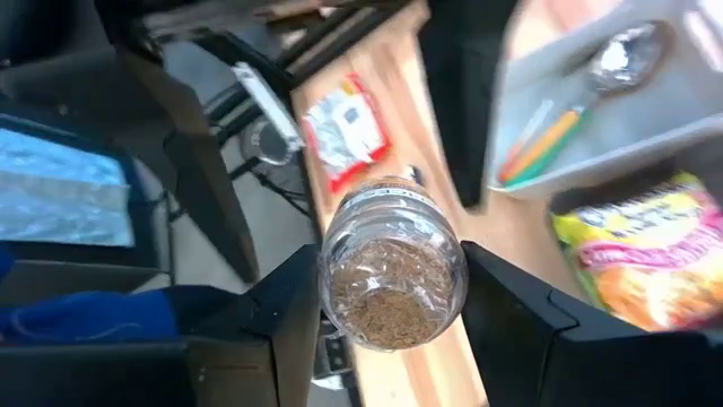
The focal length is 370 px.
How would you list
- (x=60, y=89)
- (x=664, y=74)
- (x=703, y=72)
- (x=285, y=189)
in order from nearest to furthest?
(x=60, y=89), (x=703, y=72), (x=664, y=74), (x=285, y=189)

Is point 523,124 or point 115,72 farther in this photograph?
point 523,124

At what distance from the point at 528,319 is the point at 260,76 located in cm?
57.7

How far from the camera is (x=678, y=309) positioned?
0.815 ft

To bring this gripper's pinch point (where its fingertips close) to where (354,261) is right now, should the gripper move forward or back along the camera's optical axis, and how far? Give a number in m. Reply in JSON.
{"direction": "back", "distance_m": 0.020}

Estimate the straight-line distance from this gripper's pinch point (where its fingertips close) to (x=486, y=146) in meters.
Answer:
0.049

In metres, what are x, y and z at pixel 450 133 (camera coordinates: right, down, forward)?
(0.033, -0.024, 0.131)

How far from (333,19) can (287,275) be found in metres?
0.580

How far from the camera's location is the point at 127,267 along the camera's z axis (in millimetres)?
1993

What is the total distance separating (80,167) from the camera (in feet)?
7.099

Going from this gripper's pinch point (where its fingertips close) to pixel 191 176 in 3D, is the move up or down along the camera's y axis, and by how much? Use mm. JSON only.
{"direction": "up", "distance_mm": 25}

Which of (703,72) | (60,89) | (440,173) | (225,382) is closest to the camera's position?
(225,382)

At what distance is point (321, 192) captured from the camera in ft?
1.791

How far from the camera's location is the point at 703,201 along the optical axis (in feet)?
0.903

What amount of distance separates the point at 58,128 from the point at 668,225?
9.798ft

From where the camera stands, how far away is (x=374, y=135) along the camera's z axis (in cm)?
47.6

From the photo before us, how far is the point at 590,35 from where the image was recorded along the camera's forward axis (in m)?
0.348

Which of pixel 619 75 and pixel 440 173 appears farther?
pixel 440 173

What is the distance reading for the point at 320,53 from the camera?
0.594 m

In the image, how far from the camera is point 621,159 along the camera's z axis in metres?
0.284

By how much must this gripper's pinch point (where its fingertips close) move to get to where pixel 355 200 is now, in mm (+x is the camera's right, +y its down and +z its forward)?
(-11, -18, 1)

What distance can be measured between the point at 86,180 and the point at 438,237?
8.453 feet

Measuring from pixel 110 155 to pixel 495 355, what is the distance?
9.605 ft

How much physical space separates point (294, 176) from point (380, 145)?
3.088 ft

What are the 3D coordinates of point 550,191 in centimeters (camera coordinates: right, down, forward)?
(17.1, -0.7, 32.5)

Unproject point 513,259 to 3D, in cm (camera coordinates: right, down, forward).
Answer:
(16.1, 6.2, 37.9)
